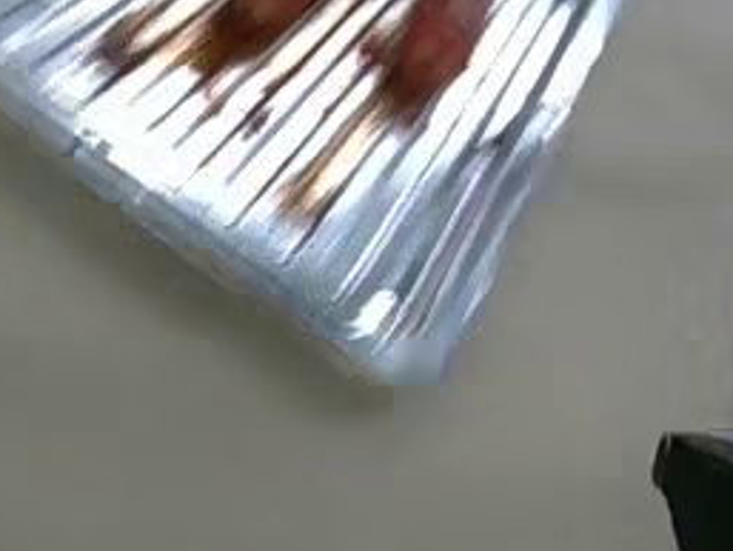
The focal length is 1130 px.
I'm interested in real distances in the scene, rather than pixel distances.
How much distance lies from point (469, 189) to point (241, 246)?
0.239 feet

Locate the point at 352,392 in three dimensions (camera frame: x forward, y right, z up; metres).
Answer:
(0.213, -0.003, -0.022)

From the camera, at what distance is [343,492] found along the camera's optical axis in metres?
0.196

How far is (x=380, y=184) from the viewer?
26.4cm

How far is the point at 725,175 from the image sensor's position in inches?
13.42

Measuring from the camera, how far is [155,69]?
250mm

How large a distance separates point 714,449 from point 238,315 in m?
0.126

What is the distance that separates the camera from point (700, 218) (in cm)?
31.8

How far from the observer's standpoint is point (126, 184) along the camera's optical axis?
0.220 meters

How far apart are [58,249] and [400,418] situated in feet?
0.233

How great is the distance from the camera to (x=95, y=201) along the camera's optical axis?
21.2 centimetres

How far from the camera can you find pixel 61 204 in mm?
207

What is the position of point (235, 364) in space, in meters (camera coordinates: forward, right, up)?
(0.203, -0.024, -0.016)

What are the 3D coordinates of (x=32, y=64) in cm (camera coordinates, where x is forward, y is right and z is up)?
(23.0, -6.9, 4.4)

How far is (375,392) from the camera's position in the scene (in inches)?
8.48
